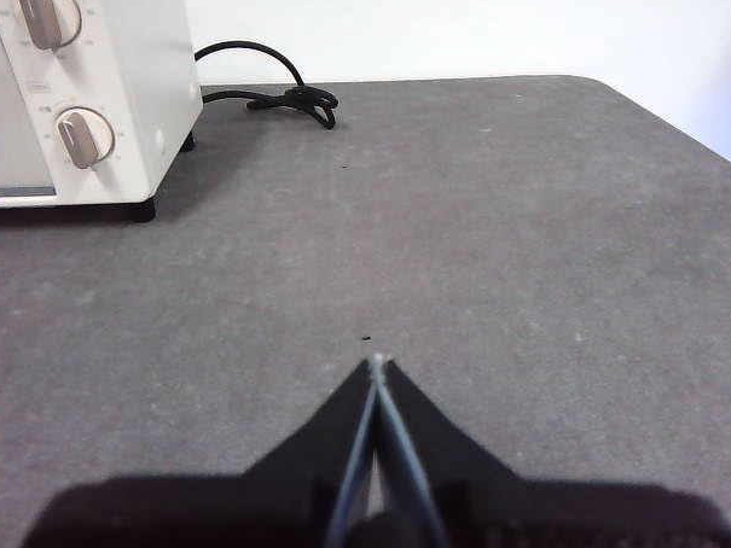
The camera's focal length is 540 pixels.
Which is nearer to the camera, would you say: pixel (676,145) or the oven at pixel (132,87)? Between pixel (676,145) and the oven at pixel (132,87), the one that comes first in depth is the oven at pixel (132,87).
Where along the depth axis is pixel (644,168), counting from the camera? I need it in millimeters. Pixel (644,168) sits 516 millimeters from the camera.
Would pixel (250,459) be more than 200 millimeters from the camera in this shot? yes
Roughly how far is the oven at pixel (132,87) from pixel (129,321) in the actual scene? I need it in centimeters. The distance from the oven at pixel (132,87) to pixel (129,321) is 15.9 centimeters.
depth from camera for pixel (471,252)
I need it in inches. Pixel (471,252) appears at a camera distance of 15.6 inches.
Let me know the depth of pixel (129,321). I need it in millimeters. Pixel (129,321) sits 333 millimeters from the camera.
